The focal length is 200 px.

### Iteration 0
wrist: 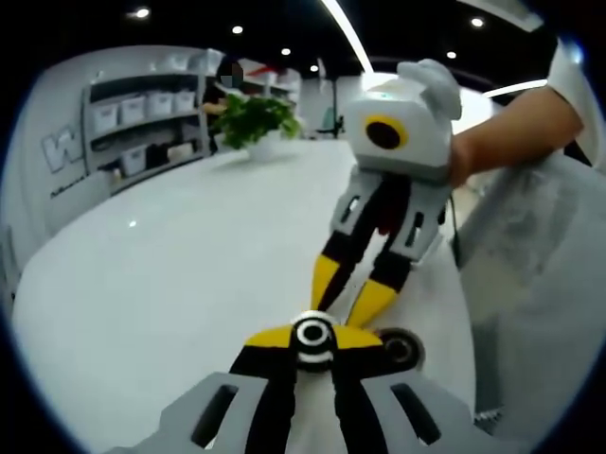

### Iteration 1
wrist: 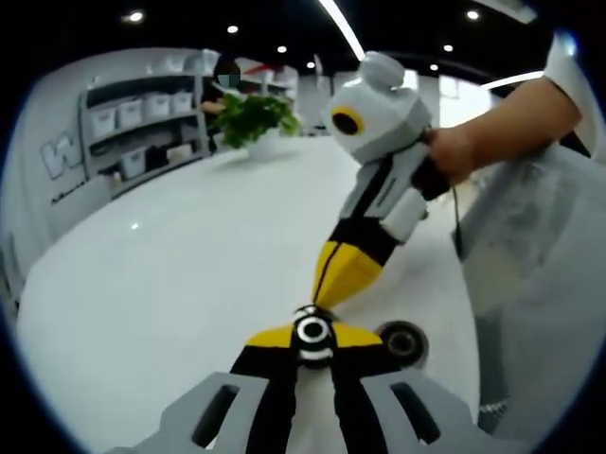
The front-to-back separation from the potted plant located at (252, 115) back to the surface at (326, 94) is 331.6 cm.
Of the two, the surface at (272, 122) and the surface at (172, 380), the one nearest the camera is the surface at (172, 380).
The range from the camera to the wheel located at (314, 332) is 12.1 cm.
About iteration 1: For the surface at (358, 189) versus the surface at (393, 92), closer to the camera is the surface at (393, 92).
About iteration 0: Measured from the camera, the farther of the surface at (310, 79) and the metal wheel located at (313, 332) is the surface at (310, 79).
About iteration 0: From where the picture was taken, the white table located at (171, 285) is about 18.3 cm away.
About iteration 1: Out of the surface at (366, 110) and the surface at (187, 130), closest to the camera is the surface at (366, 110).
